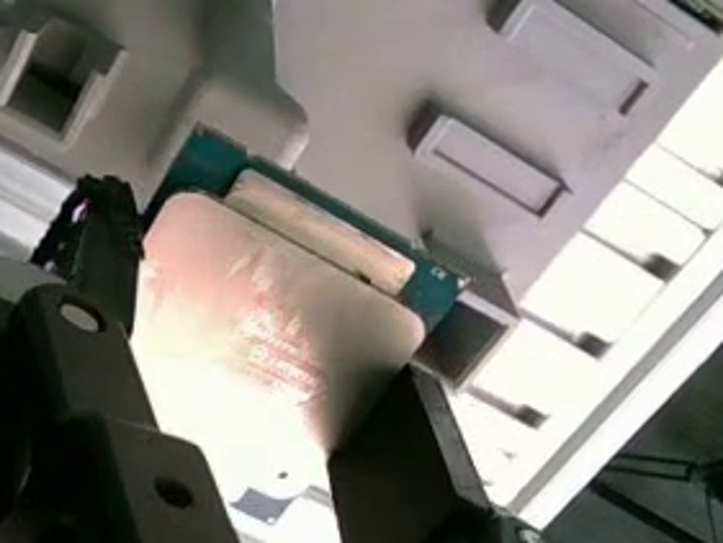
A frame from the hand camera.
Q: For this image, is the spot at (616, 19) less than 0.2 metres away from the camera?
A: Nope.
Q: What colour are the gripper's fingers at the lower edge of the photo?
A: Black
Q: Is the spot at (672, 78) less than 0.5 metres away from where the picture was taken?
A: Yep.
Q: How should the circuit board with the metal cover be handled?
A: Gently, by its edges
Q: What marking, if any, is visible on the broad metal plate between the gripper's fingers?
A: Faint, reddish, illegible printed lettering is visible near the middle of the plate.
Q: checking depth order, the spot at (263, 338) or the spot at (420, 127) nearer the camera?
A: spot at (263, 338)
Q: At what distance from the camera does the spot at (191, 32) appear in m?
A: 0.355
